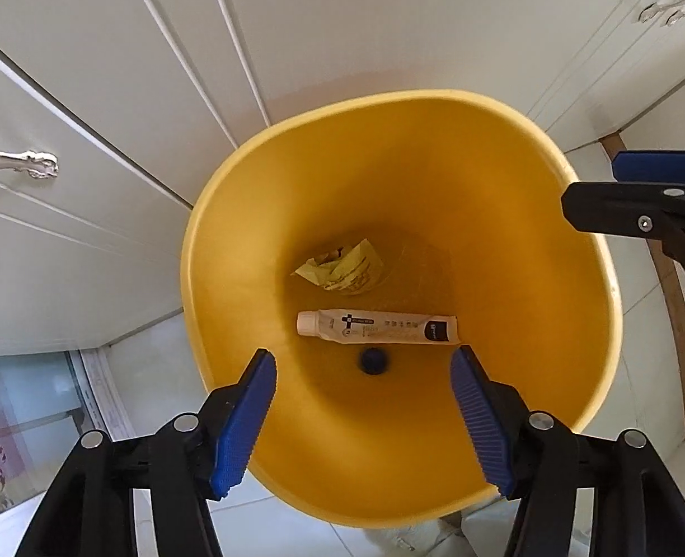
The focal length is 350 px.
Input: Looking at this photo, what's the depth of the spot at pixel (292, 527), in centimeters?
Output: Approx. 58.4 centimeters.
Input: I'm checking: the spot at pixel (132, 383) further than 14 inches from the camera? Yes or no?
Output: Yes.
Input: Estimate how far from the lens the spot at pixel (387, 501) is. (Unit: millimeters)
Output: Approx. 145 millimeters.
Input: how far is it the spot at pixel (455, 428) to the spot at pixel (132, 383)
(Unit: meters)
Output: Approx. 0.676 meters.
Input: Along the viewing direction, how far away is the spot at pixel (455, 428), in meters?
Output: Approx. 0.220 meters.
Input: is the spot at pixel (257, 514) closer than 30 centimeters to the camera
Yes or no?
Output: No.
